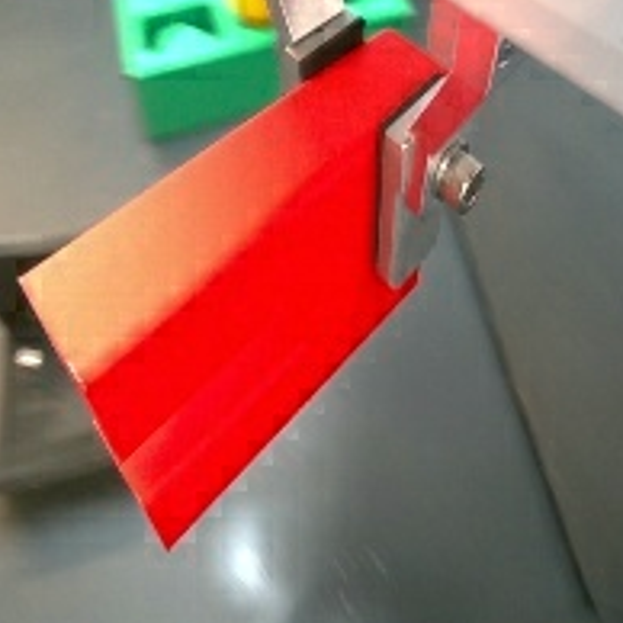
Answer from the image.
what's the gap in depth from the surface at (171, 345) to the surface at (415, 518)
About 19 centimetres.
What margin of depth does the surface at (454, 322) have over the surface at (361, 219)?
About 22 centimetres.
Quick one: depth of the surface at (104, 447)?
About 28 centimetres.
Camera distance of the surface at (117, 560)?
About 29 centimetres.
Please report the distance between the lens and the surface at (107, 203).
About 40 centimetres.
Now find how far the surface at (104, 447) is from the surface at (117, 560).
About 5 centimetres.
